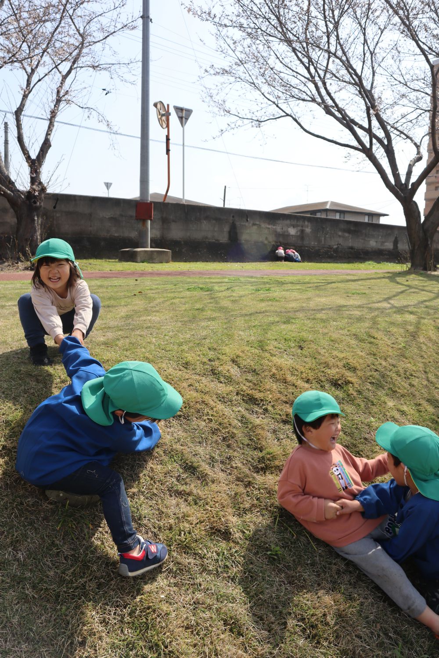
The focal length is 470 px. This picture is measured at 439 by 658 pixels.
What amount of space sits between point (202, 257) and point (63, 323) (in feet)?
36.7

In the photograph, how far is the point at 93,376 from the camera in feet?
8.48

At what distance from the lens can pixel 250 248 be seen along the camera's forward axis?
15.6m

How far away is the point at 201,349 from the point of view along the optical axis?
384 centimetres

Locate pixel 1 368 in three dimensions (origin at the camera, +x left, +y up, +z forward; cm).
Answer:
(152, -27, 329)

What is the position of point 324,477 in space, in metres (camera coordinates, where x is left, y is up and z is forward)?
(-0.55, -0.79, 2.48)

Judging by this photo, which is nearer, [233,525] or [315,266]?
[233,525]

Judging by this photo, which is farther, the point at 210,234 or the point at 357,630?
the point at 210,234

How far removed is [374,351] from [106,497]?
2990 mm

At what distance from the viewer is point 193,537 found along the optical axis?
7.68ft

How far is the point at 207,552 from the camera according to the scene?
7.57 feet

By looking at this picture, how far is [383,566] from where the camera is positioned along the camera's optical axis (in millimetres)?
2273

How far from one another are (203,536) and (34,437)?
970 millimetres

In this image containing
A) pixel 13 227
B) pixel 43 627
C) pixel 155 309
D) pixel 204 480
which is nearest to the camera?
pixel 43 627

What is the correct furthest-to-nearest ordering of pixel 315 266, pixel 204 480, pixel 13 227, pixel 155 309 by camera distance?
1. pixel 315 266
2. pixel 13 227
3. pixel 155 309
4. pixel 204 480

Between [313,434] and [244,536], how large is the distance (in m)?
0.64

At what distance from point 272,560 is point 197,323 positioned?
2.58 metres

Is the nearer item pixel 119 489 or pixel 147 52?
pixel 119 489

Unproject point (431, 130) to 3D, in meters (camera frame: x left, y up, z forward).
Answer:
(-4.84, 4.53, 10.75)

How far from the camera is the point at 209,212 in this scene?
14.6m

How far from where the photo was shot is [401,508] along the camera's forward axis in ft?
8.05

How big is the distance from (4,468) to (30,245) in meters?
9.12

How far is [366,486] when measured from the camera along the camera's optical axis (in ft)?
9.59
